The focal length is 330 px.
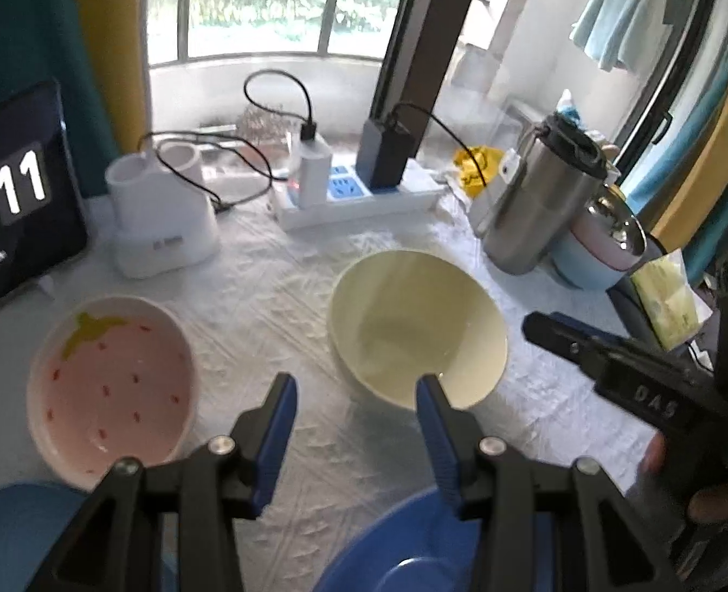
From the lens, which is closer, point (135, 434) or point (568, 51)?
point (135, 434)

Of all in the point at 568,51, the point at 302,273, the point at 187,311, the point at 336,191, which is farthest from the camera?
the point at 568,51

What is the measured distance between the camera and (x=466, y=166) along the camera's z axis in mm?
358

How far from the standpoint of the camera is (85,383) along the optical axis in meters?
0.163

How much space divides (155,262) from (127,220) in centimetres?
5.0

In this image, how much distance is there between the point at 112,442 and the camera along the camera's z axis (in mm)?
157

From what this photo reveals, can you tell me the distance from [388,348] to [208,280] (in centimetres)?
15.9

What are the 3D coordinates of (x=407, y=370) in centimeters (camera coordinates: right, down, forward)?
(3.3, 5.7, 24.9)

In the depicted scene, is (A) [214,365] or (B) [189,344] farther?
(A) [214,365]

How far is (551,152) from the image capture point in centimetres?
23.0

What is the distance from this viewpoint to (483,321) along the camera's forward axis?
8.85 inches

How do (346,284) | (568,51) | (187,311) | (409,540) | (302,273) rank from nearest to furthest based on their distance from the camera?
(409,540) → (346,284) → (187,311) → (302,273) → (568,51)

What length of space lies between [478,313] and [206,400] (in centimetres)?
20.2

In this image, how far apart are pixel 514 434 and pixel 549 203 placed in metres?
0.204

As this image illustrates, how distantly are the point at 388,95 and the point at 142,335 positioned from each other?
0.443 meters

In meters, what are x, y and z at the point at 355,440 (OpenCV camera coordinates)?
(-0.005, 0.098, 0.211)

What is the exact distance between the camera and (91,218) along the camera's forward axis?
0.254m

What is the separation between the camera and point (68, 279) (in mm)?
215

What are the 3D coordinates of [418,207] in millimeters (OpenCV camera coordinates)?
(62, -101, 364)

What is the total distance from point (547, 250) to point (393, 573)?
32.8cm

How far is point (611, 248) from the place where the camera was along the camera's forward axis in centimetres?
27.1

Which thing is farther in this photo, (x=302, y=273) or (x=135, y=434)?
(x=302, y=273)

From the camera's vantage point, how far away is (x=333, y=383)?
0.764 ft
